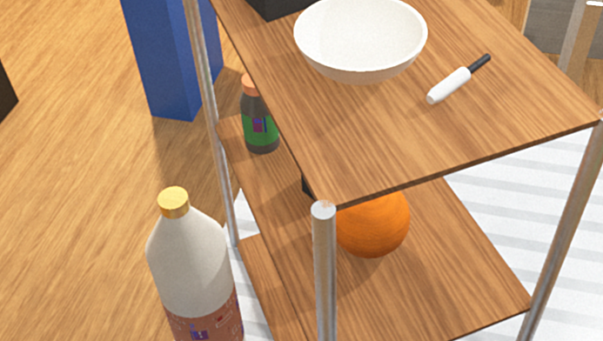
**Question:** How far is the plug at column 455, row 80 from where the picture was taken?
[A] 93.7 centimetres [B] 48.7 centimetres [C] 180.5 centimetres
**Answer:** [B] 48.7 centimetres

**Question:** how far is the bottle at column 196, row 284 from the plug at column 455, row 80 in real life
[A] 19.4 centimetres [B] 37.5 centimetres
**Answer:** [B] 37.5 centimetres

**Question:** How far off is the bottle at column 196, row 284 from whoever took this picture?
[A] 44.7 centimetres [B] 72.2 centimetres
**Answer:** [B] 72.2 centimetres

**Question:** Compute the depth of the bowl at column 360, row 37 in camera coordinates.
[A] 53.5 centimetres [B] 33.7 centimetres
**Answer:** [A] 53.5 centimetres

